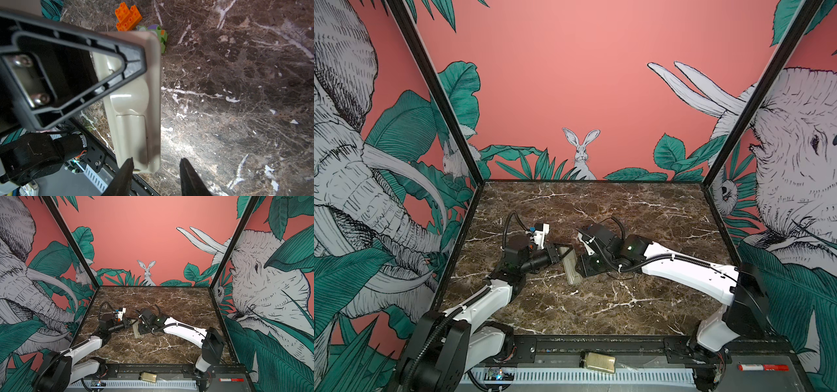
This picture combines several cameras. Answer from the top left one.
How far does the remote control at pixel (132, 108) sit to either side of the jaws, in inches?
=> 0.7 inches left
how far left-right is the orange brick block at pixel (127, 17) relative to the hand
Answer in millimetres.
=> 59 millimetres left
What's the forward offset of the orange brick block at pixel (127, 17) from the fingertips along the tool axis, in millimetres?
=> 242 millimetres
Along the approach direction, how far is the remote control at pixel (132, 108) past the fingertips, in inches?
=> 0.6 inches
